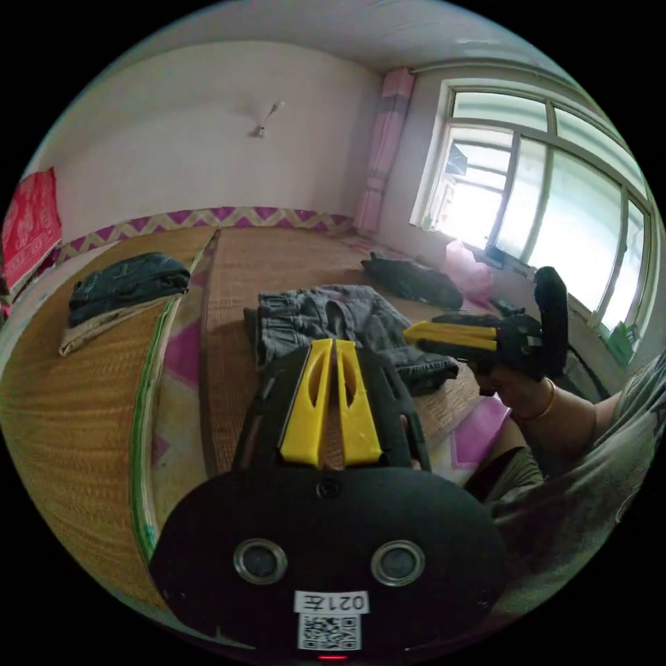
distance camera the point at 320,232
Answer: Roughly 64.5 inches.
If I drew a straight line from the point at 381,407 to the point at 356,445, how long would it be?
Answer: Roughly 0.8 inches.
Need the farther of the point at 421,174 and the point at 259,273 from the camera.
Answer: The point at 421,174.
Assess if the point at 492,441 is at a larger distance from the camera than the point at 356,445.
Answer: Yes.
